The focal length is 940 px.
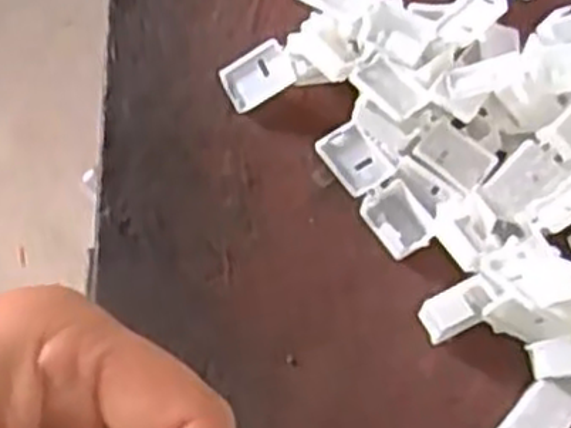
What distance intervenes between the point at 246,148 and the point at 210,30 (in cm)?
5.7

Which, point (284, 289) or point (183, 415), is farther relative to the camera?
point (284, 289)

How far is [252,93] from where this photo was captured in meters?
0.381

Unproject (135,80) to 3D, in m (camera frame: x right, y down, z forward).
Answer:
(-0.062, -0.055, 0.382)

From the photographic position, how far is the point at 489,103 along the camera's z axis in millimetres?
378

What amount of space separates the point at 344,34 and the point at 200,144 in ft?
0.233

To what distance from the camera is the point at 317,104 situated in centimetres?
37.7

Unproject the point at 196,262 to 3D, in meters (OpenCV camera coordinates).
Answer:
(-0.034, 0.018, 0.353)

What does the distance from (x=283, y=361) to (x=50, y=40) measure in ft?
3.116

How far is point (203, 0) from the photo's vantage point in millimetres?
401

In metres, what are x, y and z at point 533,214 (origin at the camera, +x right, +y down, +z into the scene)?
(0.089, 0.000, 0.355)

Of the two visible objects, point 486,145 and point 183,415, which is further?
point 486,145

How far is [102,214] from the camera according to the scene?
359mm

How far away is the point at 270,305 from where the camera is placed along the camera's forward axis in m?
0.354

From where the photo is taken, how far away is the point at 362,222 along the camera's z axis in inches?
14.52

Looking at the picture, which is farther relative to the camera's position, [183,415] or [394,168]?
[394,168]

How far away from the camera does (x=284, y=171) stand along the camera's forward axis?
374mm

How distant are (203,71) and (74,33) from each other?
869 millimetres

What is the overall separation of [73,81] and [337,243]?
90.6 centimetres

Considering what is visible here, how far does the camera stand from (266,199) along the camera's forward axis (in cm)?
36.9

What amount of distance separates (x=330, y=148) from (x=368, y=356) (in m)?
0.082
